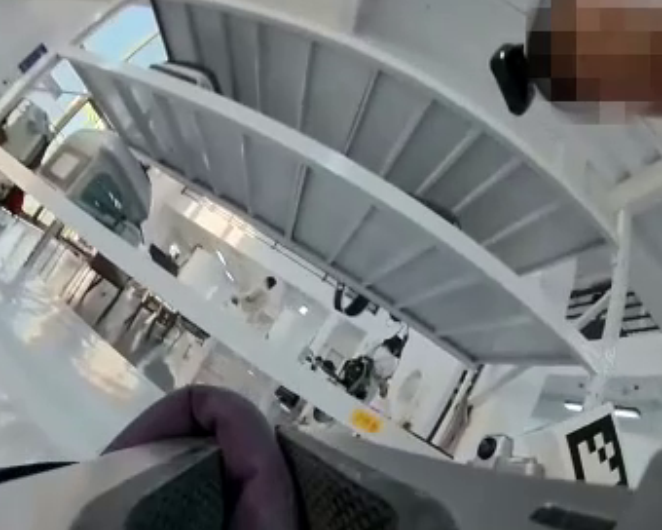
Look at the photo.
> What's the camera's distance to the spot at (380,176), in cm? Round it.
approx. 127 cm
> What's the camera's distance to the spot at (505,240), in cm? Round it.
approx. 120 cm
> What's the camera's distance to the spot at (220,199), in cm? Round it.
approx. 118 cm
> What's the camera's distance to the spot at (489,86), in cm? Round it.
approx. 142 cm
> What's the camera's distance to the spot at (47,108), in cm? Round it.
approx. 279 cm
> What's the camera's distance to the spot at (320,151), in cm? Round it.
approx. 65 cm
